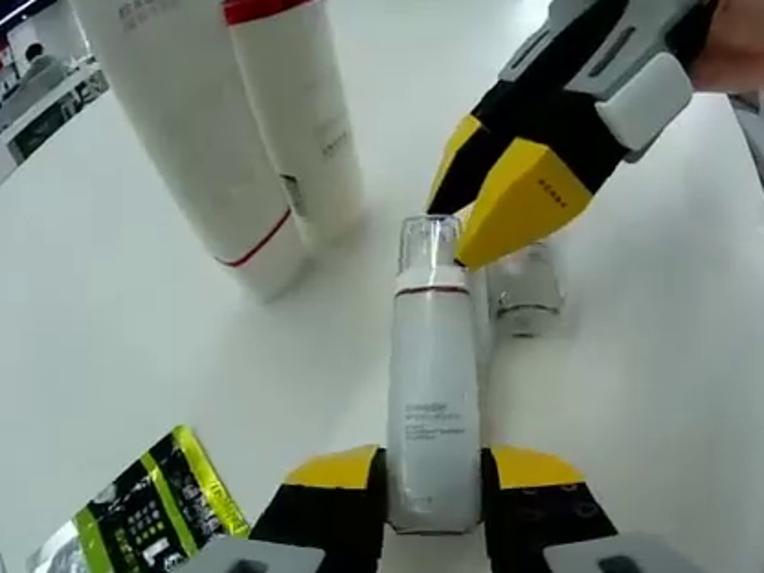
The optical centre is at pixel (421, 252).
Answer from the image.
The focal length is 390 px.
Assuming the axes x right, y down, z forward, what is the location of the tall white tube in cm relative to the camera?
(-8.0, -6.5, 8.9)

